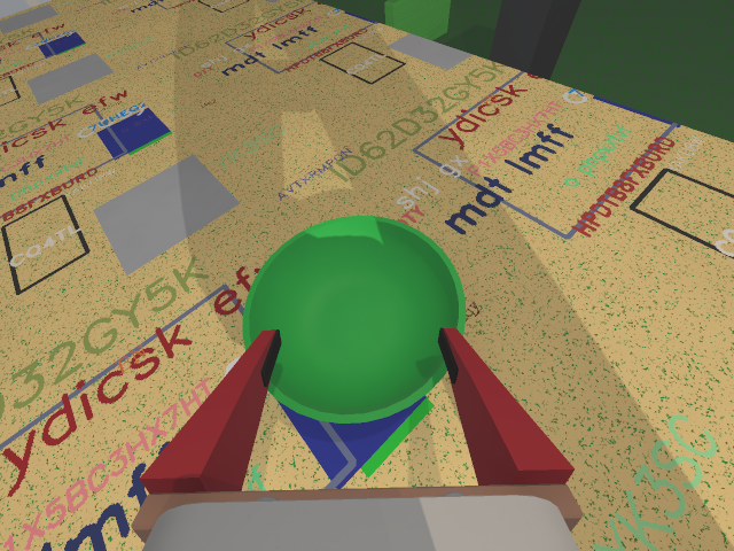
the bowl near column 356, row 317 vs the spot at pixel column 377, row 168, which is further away spot at pixel column 377, row 168
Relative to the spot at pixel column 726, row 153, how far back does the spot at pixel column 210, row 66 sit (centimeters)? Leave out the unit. 14.4
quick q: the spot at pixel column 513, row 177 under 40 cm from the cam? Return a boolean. true
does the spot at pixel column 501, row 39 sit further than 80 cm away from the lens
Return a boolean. true
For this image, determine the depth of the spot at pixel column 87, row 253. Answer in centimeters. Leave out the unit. 20.8
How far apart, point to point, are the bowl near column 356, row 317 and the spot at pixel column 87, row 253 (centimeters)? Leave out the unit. 20.1
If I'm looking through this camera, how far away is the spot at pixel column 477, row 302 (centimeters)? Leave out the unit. 15.9
